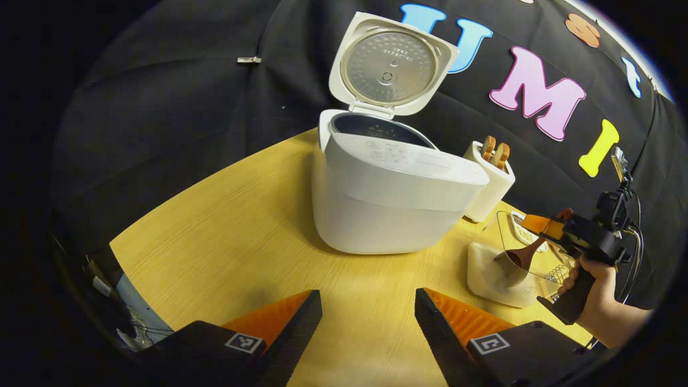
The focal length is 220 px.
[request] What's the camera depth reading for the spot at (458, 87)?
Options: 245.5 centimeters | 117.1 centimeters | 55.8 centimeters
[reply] 55.8 centimeters
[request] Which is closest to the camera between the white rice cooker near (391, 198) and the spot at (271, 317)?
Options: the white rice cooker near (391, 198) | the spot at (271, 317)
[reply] the spot at (271, 317)
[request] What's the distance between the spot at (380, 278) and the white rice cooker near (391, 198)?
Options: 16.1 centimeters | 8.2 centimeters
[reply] 16.1 centimeters
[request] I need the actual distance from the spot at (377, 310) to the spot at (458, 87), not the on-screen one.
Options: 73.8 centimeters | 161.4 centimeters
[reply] 73.8 centimeters
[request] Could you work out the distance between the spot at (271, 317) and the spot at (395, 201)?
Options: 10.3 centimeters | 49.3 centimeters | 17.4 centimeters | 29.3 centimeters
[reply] 17.4 centimeters
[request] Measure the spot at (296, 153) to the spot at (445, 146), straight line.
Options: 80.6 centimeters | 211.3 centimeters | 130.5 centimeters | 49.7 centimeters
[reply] 49.7 centimeters
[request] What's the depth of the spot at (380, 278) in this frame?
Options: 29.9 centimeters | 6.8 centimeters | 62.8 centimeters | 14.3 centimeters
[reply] 29.9 centimeters
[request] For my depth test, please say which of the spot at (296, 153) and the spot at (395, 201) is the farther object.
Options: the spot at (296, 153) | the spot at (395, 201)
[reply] the spot at (296, 153)
